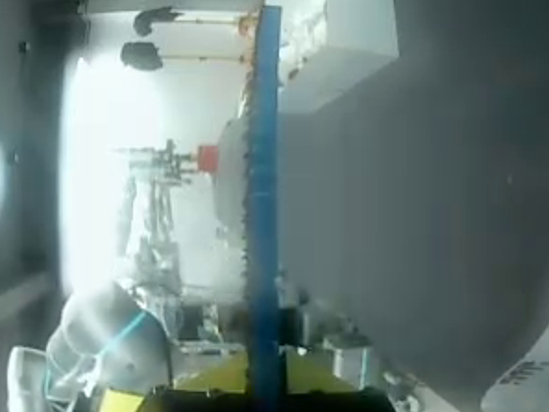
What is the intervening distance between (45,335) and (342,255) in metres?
4.910

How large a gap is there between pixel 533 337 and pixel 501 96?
20.0 cm

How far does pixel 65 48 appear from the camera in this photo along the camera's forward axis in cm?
438.6

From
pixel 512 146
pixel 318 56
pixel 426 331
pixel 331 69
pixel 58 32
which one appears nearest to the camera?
pixel 512 146

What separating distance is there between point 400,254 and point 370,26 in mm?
286

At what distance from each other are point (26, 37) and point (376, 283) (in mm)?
4913

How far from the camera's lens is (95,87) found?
14.633 feet

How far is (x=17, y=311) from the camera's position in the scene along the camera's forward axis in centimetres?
354.2

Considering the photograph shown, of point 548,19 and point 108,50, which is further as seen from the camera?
point 108,50

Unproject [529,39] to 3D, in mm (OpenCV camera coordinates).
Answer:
(202, -132, 241)

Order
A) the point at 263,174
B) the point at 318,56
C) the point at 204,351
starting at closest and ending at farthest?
the point at 263,174
the point at 318,56
the point at 204,351

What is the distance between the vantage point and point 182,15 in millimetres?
4607

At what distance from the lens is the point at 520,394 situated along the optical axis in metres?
0.107

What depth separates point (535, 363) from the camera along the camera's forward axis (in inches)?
4.28

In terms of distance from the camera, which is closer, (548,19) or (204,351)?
(548,19)

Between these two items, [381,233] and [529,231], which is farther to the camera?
[381,233]

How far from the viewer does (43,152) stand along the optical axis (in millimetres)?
4291

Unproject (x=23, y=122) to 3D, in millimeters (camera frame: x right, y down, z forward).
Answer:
(-3085, -1030, 4016)

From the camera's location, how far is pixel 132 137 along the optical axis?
14.847ft

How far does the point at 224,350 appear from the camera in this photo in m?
2.222

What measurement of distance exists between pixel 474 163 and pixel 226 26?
198.78 inches

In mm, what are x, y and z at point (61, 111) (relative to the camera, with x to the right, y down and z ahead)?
(-2704, -1207, 4361)

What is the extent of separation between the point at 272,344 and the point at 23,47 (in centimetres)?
499.7
